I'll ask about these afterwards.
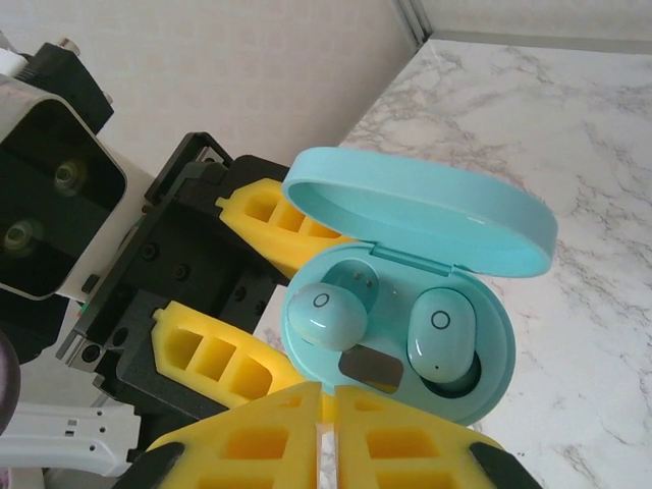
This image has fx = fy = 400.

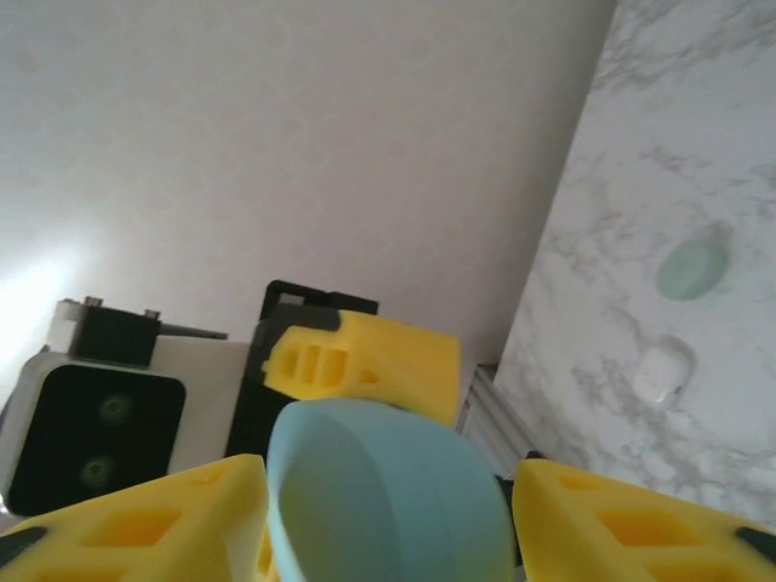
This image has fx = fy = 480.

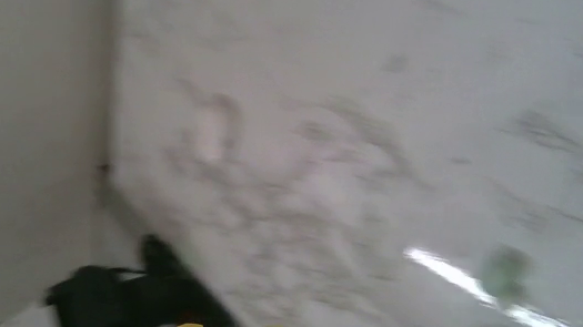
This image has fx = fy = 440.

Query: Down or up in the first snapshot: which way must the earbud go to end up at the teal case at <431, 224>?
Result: up
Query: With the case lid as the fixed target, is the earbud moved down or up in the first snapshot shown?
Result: up
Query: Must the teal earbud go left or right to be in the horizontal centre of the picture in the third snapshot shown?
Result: left
